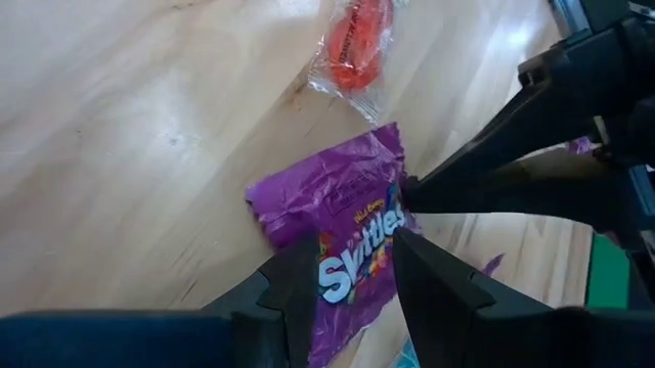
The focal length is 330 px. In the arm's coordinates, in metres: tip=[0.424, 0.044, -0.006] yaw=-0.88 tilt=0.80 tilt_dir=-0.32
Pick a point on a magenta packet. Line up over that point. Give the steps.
Magenta packet: pixel (331, 197)
Spot straight below the gripper: (346, 242)
Offset right in the image: about -0.008 m
Offset up in the image: about 0.016 m
Image right, in the arm's axes = (cos(yaw), sin(yaw)) = (cos(-0.88), sin(-0.88)) = (0.637, -0.771)
Image up, in the arm's axes = (-sin(yaw), cos(yaw)) = (0.771, 0.637)
Move = offset right * image right + offset up * image up = -0.008 * (0.637, -0.771) + 0.016 * (0.771, 0.637) = (0.007, 0.016) m
Target = tip + move = (0.424, 0.044) + (0.007, 0.016) = (0.431, 0.060) m
Distance to move = sqrt(0.007^2 + 0.016^2) = 0.017 m
Lined up already (within 0.02 m)? 0.017 < 0.02, so yes
